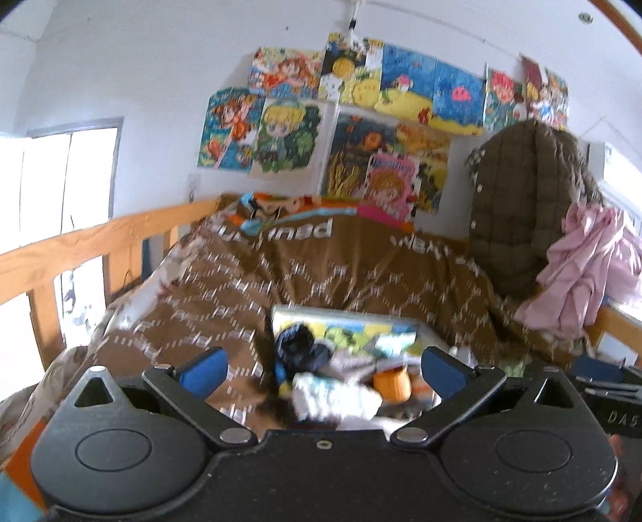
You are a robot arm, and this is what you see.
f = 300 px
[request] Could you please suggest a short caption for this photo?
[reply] Gripper over a messy bed
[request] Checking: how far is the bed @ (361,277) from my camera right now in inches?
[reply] 30
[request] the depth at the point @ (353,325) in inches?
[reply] 25
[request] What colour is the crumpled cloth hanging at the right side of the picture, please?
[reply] The crumpled cloth is pink.
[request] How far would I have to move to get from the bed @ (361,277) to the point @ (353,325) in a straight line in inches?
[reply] 6
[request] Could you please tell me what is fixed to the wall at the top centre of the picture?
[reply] It is a group of colourful, cartoon-style pictures.
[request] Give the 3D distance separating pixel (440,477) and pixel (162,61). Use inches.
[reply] 67
